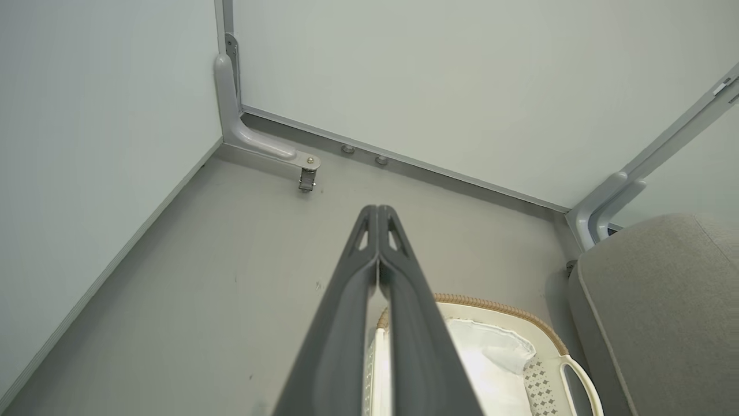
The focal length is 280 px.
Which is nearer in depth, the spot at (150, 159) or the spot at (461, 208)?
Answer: the spot at (150, 159)
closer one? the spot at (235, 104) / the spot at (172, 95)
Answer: the spot at (172, 95)
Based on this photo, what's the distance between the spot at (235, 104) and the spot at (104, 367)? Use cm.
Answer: 46.7 centimetres
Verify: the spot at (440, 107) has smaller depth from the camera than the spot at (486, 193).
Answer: yes
